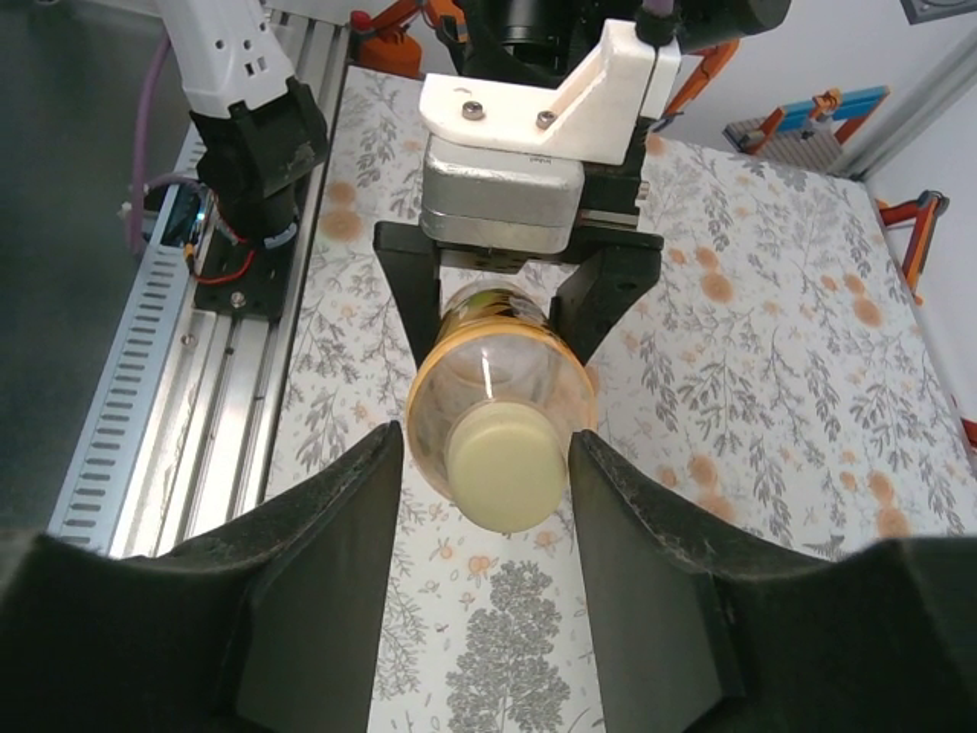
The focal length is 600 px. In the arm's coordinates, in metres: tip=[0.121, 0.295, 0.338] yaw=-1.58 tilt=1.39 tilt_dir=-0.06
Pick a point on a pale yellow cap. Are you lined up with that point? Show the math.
Pale yellow cap: pixel (512, 466)
Spot straight below the gripper: (484, 441)
Error right in the picture ≈ 0.007 m
Error up in the picture ≈ -0.007 m
Picture right, in the arm's axes = (cos(yaw), sin(yaw)) = (cos(-1.58), sin(-1.58)) = (-0.009, -1.000)
Picture up, in the arm's axes = (-sin(yaw), cos(yaw)) = (1.000, -0.009)
Move = error right × picture right + error up × picture up = 0.007 × (-0.009, -1.000) + (-0.007) × (1.000, -0.009) = (-0.007, -0.007) m
Target = tip + move = (0.121, 0.295) + (-0.007, -0.007) = (0.114, 0.288) m
Length of the move = √((-0.007)² + (-0.007)²) = 0.010 m
Lined up (within 0.02 m)? 0.010 < 0.02, so yes
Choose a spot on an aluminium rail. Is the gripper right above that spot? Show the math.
Aluminium rail: pixel (199, 382)
Spot straight below the gripper: (484, 441)
Error right in the picture ≈ -0.148 m
Error up in the picture ≈ 0.162 m
Picture right, in the arm's axes = (cos(yaw), sin(yaw)) = (cos(-1.58), sin(-1.58)) = (-0.009, -1.000)
Picture up, in the arm's axes = (-sin(yaw), cos(yaw)) = (1.000, -0.009)
Move = error right × picture right + error up × picture up = -0.148 × (-0.009, -1.000) + 0.162 × (1.000, -0.009) = (0.163, 0.147) m
Target = tip + move = (0.121, 0.295) + (0.163, 0.147) = (0.284, 0.442) m
Length of the move = √(0.163² + 0.147²) = 0.219 m
Lined up (within 0.02 m)? 0.219 ≥ 0.02, so no
